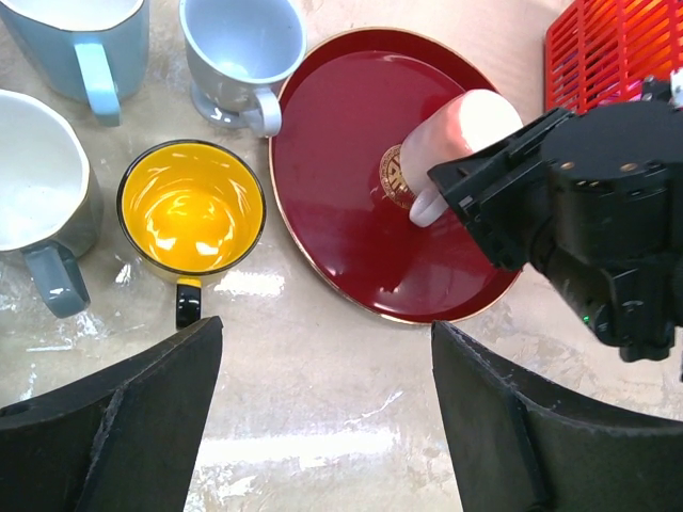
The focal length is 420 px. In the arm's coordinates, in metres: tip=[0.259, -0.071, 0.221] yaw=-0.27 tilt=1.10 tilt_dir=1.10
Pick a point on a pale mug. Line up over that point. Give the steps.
Pale mug: pixel (50, 197)
Where the gripper would land: (241, 340)
Gap right in the image ≈ -0.143 m
Gap up in the image ≈ 0.100 m
Image right, in the arm's axes = (cos(yaw), sin(yaw)) = (cos(-0.27), sin(-0.27)) = (0.964, -0.267)
Image up, in the arm's axes = (-sin(yaw), cos(yaw)) = (0.267, 0.964)
Move = gap right * image right + gap up * image up = -0.143 * (0.964, -0.267) + 0.100 * (0.267, 0.964) = (-0.111, 0.135) m
Goal = tip + move = (0.259, -0.071) + (-0.111, 0.135) = (0.148, 0.064) m
Length of the move = sqrt((-0.111)^2 + 0.135^2) = 0.175 m
Lined up before moving (within 0.02 m)? 0.175 >= 0.02, so no
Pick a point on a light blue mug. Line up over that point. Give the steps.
Light blue mug: pixel (86, 45)
Where the gripper would land: (241, 340)
Gap right in the image ≈ -0.110 m
Gap up in the image ≈ 0.161 m
Image right, in the arm's axes = (cos(yaw), sin(yaw)) = (cos(-0.27), sin(-0.27)) = (0.964, -0.267)
Image up, in the arm's axes = (-sin(yaw), cos(yaw)) = (0.267, 0.964)
Move = gap right * image right + gap up * image up = -0.110 * (0.964, -0.267) + 0.161 * (0.267, 0.964) = (-0.063, 0.185) m
Goal = tip + move = (0.259, -0.071) + (-0.063, 0.185) = (0.196, 0.114) m
Length of the move = sqrt((-0.063)^2 + 0.185^2) = 0.195 m
Lined up before moving (within 0.02 m)? 0.195 >= 0.02, so no
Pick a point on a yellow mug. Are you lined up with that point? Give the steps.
Yellow mug: pixel (190, 203)
Where the gripper would land: (241, 340)
Gap right in the image ≈ -0.048 m
Gap up in the image ≈ 0.099 m
Image right, in the arm's axes = (cos(yaw), sin(yaw)) = (cos(-0.27), sin(-0.27)) = (0.964, -0.267)
Image up, in the arm's axes = (-sin(yaw), cos(yaw)) = (0.267, 0.964)
Move = gap right * image right + gap up * image up = -0.048 * (0.964, -0.267) + 0.099 * (0.267, 0.964) = (-0.020, 0.108) m
Goal = tip + move = (0.259, -0.071) + (-0.020, 0.108) = (0.239, 0.037) m
Length of the move = sqrt((-0.020)^2 + 0.108^2) = 0.110 m
Lined up (within 0.02 m)? 0.110 >= 0.02, so no
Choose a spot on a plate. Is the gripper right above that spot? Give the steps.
Plate: pixel (368, 84)
Where the gripper would land: (241, 340)
Gap right in the image ≈ 0.113 m
Gap up in the image ≈ 0.260 m
Image right, in the arm's axes = (cos(yaw), sin(yaw)) = (cos(-0.27), sin(-0.27)) = (0.964, -0.267)
Image up, in the arm's axes = (-sin(yaw), cos(yaw)) = (0.267, 0.964)
Move = gap right * image right + gap up * image up = 0.113 * (0.964, -0.267) + 0.260 * (0.267, 0.964) = (0.178, 0.220) m
Goal = tip + move = (0.259, -0.071) + (0.178, 0.220) = (0.437, 0.149) m
Length of the move = sqrt(0.178^2 + 0.220^2) = 0.283 m
Lined up (within 0.02 m)? 0.283 >= 0.02, so no
